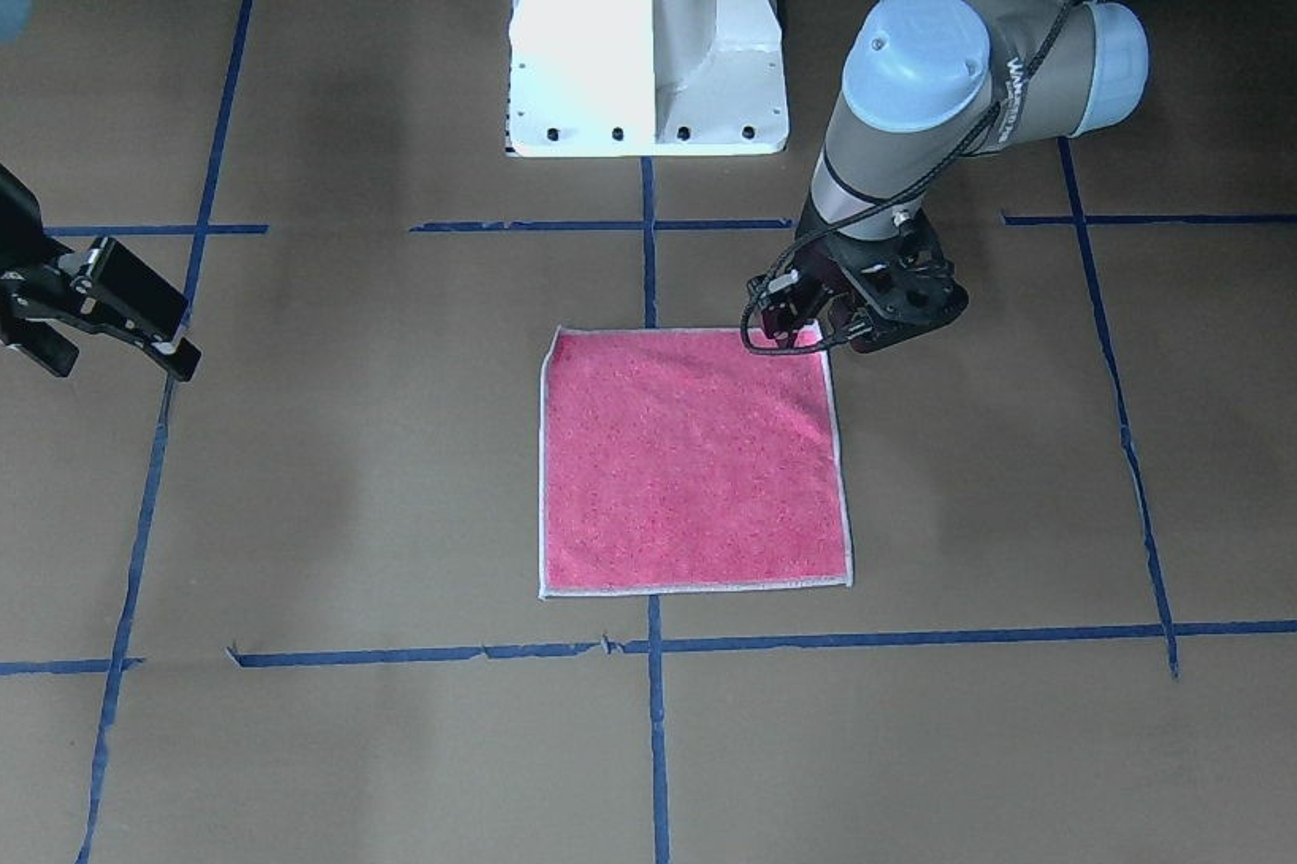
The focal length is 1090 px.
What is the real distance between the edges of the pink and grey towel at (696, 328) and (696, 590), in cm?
23.7
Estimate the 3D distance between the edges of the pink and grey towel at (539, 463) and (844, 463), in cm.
24.9
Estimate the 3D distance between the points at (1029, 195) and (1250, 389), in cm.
26.6
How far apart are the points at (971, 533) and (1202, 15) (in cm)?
65.9
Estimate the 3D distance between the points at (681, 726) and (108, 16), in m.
0.900
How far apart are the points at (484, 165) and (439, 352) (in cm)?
20.7
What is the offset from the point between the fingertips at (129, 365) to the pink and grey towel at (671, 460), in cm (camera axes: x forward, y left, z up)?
22.8, -31.7, -4.6
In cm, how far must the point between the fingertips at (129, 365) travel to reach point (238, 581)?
22.7
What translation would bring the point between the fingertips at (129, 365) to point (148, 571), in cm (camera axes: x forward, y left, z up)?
17.8, 8.3, -13.4
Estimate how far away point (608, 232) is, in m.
0.989
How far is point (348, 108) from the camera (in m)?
1.033
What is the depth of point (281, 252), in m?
0.966
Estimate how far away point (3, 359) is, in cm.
91.5
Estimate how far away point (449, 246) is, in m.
0.974
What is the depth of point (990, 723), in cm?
81.9
